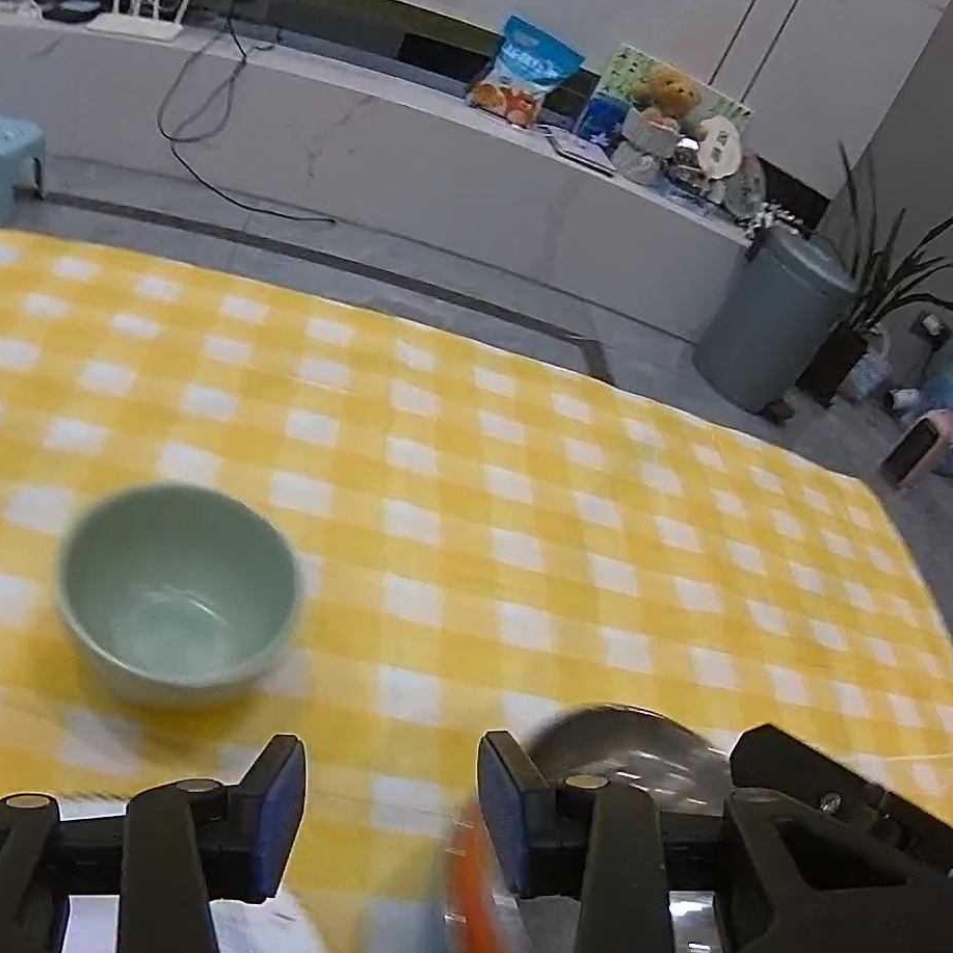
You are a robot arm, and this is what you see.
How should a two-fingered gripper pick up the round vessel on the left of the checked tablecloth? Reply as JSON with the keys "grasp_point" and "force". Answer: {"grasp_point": "rim, with one finger inside and one outside", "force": "gentle"}
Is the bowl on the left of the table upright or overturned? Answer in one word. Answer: Upright
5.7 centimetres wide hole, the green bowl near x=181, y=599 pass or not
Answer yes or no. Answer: no
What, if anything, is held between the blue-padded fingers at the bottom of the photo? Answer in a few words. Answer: Nothing, the gap is empty
